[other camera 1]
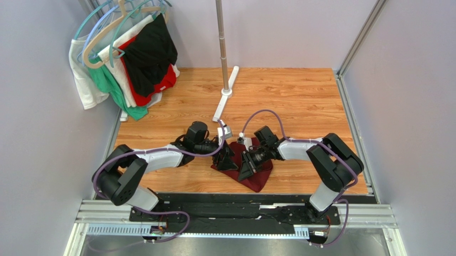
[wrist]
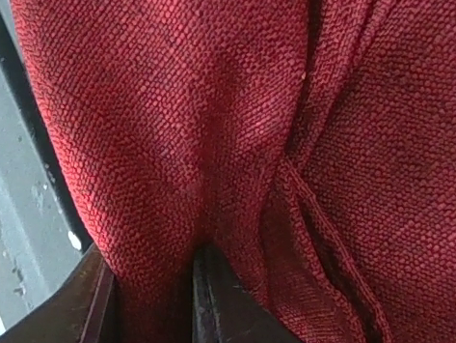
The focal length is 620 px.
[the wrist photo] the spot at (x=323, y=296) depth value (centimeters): 13
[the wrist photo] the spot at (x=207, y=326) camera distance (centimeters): 9
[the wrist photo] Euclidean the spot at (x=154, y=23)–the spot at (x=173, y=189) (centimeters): 3
